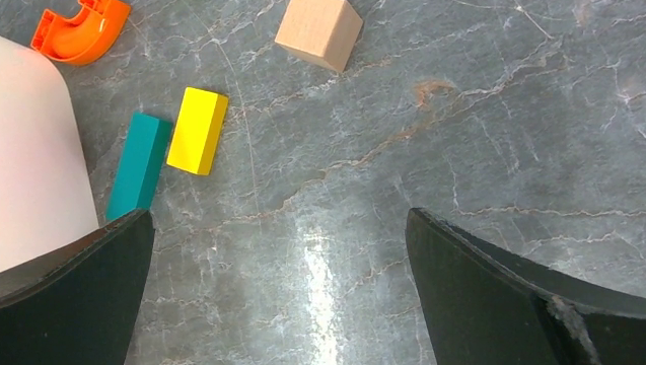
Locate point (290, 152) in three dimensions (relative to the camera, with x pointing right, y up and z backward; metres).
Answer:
(-0.019, 0.017, -0.248)

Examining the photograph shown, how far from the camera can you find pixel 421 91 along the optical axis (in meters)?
0.223

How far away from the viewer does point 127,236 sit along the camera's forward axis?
12.0 cm

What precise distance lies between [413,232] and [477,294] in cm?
4.8

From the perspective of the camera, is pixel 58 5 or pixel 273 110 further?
pixel 58 5

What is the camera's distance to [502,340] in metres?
0.089

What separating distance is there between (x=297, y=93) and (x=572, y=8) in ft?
0.446

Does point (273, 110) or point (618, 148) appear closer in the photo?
point (618, 148)

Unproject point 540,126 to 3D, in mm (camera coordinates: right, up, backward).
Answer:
(96, 25, -204)

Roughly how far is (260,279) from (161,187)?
0.092 metres

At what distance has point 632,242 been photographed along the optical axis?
190 mm

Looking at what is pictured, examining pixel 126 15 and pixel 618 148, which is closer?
pixel 618 148

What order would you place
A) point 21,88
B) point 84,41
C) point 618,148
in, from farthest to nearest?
point 84,41 → point 21,88 → point 618,148

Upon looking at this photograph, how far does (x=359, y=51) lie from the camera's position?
0.235 m

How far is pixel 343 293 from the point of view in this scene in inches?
9.18

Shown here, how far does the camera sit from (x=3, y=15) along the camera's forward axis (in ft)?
1.167

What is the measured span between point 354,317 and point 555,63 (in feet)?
0.503

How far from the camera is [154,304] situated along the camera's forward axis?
278 mm

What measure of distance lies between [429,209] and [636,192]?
82mm

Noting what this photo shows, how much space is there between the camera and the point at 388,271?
0.225 m

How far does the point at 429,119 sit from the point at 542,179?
0.057 m

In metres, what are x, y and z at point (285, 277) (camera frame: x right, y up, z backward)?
(-0.021, -0.053, -0.245)

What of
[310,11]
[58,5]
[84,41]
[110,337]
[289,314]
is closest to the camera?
[110,337]
